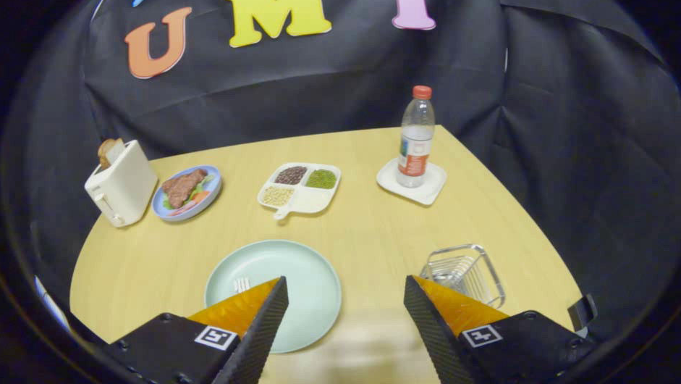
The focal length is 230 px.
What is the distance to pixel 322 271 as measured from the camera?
31.1 centimetres

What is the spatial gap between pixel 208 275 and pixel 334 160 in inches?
16.54

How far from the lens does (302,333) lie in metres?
0.23

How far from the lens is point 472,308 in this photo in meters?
0.09

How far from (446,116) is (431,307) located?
96.5cm

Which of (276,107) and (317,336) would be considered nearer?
(317,336)

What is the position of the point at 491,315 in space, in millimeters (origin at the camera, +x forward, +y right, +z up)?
(76, 69, -68)

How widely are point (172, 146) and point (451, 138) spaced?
1045 millimetres

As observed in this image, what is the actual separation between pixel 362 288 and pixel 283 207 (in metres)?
0.22

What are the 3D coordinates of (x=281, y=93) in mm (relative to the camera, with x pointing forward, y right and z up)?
(735, -211, 395)

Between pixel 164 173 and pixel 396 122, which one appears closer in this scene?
pixel 164 173

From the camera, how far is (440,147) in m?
0.61

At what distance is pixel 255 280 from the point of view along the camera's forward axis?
30.3 cm

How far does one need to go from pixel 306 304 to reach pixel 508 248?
0.34 meters

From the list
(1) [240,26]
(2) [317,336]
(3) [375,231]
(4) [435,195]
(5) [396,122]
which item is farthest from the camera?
(5) [396,122]

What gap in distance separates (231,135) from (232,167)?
0.965ft

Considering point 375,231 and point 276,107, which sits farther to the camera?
point 276,107

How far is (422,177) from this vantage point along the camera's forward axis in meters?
0.46

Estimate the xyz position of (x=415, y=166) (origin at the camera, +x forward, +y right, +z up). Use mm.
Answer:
(430, 144, 56)

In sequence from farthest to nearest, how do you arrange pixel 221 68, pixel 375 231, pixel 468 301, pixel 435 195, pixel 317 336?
pixel 221 68 > pixel 435 195 > pixel 375 231 > pixel 317 336 > pixel 468 301

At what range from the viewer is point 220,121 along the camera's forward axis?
750 millimetres

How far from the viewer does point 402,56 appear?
69.5 centimetres

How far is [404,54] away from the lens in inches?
27.09
